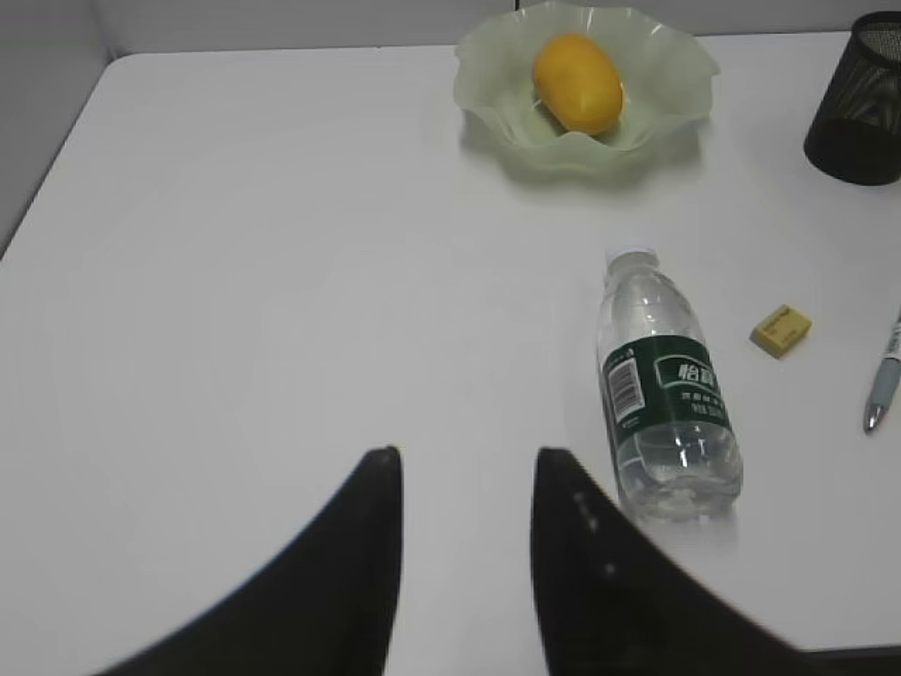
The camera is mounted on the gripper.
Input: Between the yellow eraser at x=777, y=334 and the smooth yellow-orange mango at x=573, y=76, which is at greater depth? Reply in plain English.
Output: Checking the yellow eraser at x=777, y=334 against the smooth yellow-orange mango at x=573, y=76, the farther from the camera turns out to be the smooth yellow-orange mango.
